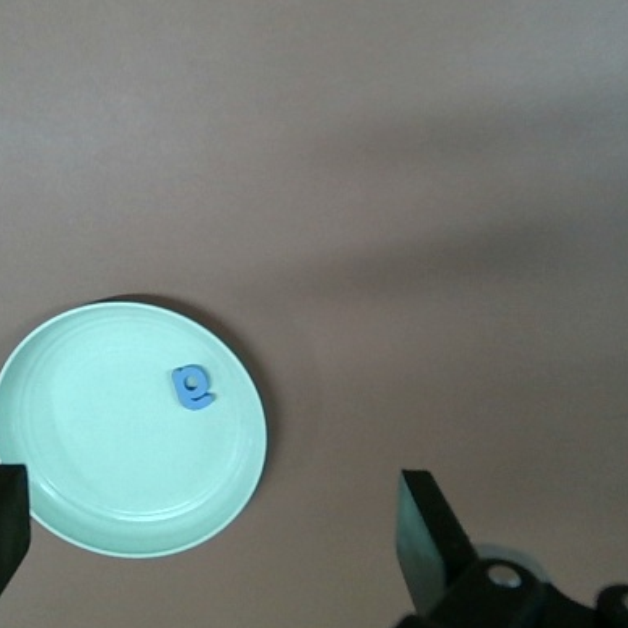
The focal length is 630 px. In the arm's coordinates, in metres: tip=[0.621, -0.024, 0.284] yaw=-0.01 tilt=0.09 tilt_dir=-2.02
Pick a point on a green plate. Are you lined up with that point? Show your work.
Green plate: pixel (80, 484)
Going straight down, the gripper lands at: (255, 283)
Offset right in the picture ≈ -0.138 m
Offset up in the picture ≈ -0.156 m
Picture right, in the arm's axes = (cos(yaw), sin(yaw)) = (cos(-0.01), sin(-0.01)) = (1.000, -0.010)
Picture up, in the arm's axes = (-sin(yaw), cos(yaw)) = (0.010, 1.000)
Move = offset right * picture right + offset up * picture up = -0.138 * (1.000, -0.010) + (-0.156) * (0.010, 1.000) = (-0.140, -0.155) m
New position = tip + move = (0.621, -0.024) + (-0.140, -0.155) = (0.481, -0.179) m
Distance to move = sqrt((-0.140)^2 + (-0.155)^2) = 0.209 m
Lined up (within 0.02 m)? 0.209 >= 0.02, so no
